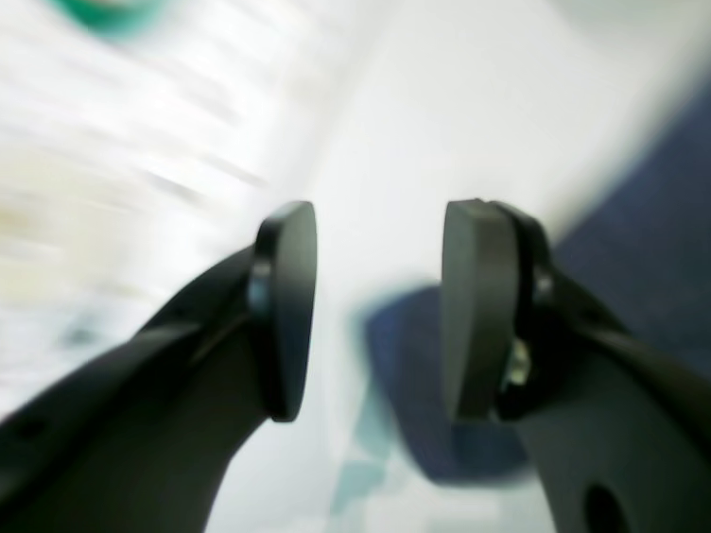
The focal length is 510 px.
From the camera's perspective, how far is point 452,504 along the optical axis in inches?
7.67

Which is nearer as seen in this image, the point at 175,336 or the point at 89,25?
the point at 175,336

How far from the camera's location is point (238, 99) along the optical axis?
8.47 inches

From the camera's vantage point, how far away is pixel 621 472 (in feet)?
0.220

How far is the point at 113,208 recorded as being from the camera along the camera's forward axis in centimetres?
21.7

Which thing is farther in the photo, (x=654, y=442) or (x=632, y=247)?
(x=632, y=247)

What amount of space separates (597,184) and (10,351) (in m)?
0.244

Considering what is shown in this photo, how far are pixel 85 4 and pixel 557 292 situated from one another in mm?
238

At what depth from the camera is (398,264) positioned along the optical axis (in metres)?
0.205

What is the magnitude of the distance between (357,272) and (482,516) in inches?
4.14

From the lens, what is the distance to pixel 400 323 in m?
0.203

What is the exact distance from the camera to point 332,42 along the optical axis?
0.709 feet

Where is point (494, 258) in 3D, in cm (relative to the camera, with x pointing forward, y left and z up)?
(8.7, -2.4, 0.1)

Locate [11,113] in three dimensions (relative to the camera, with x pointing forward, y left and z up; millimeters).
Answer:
(226, 142, 64)

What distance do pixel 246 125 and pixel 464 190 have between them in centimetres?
9.2

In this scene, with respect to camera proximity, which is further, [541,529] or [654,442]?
[541,529]

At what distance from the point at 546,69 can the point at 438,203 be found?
0.073 meters

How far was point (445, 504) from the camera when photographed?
195 mm

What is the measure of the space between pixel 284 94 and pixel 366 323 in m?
0.100

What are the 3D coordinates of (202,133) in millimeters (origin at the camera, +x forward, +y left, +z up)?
(216, 62, 54)

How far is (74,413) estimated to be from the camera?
64mm
